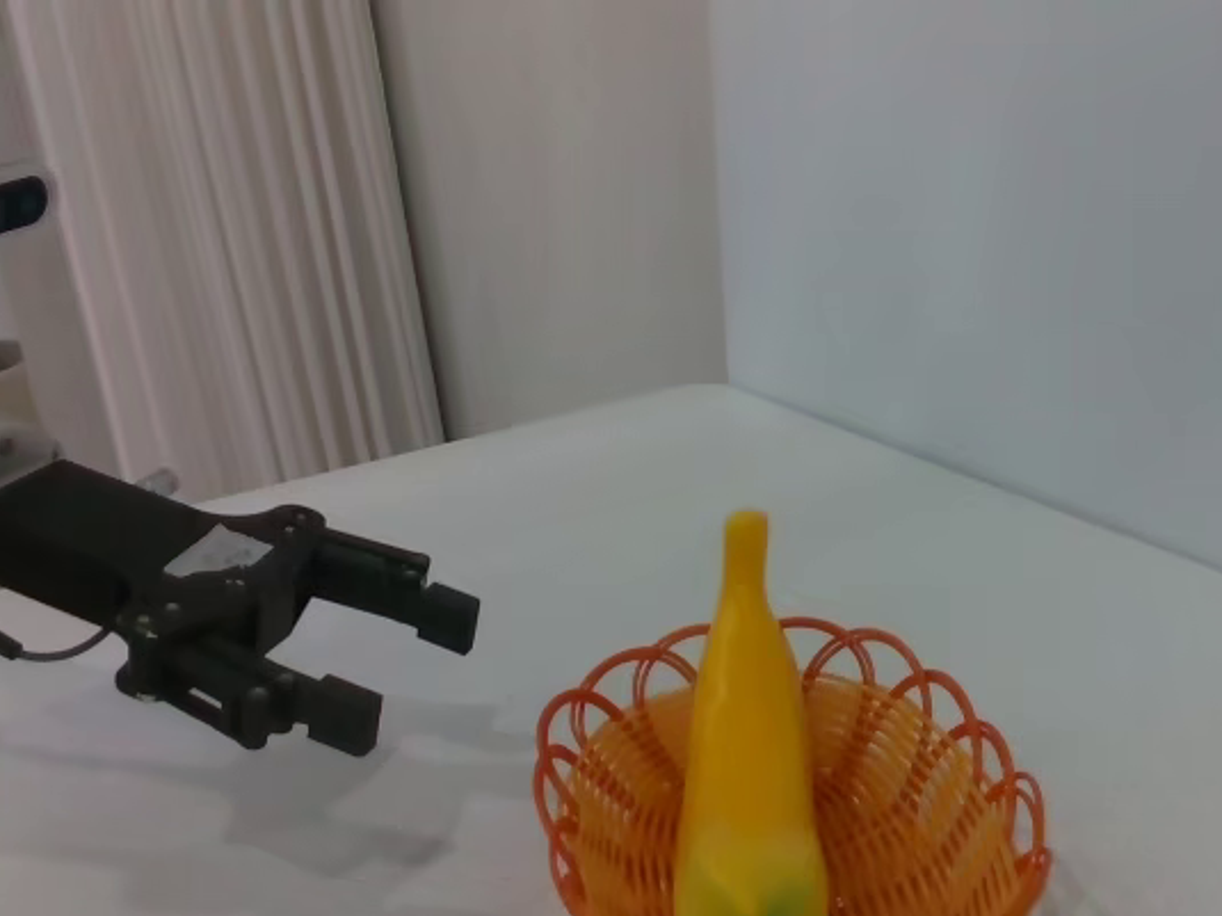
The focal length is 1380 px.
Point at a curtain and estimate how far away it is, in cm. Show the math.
Pixel: (227, 231)
Edges: (68, 255), (401, 197)
Size in pixels = sqrt((401 - 68)^2 + (255 - 197)^2) = 338 px
True size ≈ 40.2 cm
Distance = focal length * true size / size in pixels = 1380 * 40.2 / 338 = 164.1 cm
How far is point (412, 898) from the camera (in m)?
0.407
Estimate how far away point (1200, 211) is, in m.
0.522
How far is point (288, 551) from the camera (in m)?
0.408
